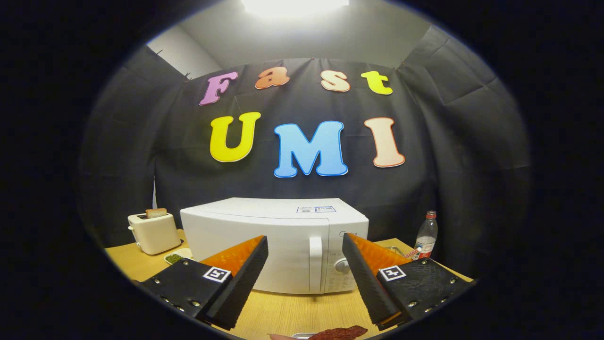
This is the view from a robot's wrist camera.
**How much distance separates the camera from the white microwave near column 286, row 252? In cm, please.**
I'd estimate 23.9 cm.

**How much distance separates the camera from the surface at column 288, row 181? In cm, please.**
I'd estimate 69.1 cm.

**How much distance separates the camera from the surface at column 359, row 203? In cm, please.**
I'd estimate 62.9 cm.

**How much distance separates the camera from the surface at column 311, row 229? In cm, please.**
I'd estimate 24.0 cm.

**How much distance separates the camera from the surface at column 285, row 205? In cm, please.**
I'd estimate 41.2 cm.

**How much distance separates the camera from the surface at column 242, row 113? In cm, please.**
I'd estimate 75.4 cm.

